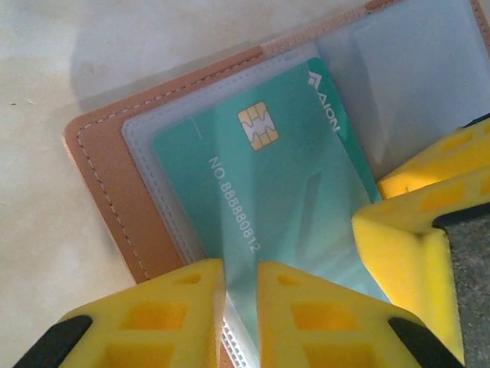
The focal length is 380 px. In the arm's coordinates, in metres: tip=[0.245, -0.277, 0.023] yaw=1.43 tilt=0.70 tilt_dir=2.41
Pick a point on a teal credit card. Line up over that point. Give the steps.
Teal credit card: at (262, 168)
Where the gripper would land: (237, 278)
Gap right in the image ≈ 0.006 m
Gap up in the image ≈ 0.028 m
Image right, in the arm's axes = (cos(yaw), sin(yaw)) = (cos(1.43), sin(1.43)) = (0.140, 0.990)
Image up, in the arm's axes = (-sin(yaw), cos(yaw)) = (-0.990, 0.140)
Move = gap right × image right + gap up × image up = 0.006 × (0.140, 0.990) + 0.028 × (-0.990, 0.140) = (-0.027, 0.010) m
Target = tip + move = (0.245, -0.277) + (-0.027, 0.010) = (0.218, -0.267) m
Length of the move = √((-0.027)² + 0.010²) = 0.029 m
Lined up already (within 0.02 m)? 0.029 ≥ 0.02, so no
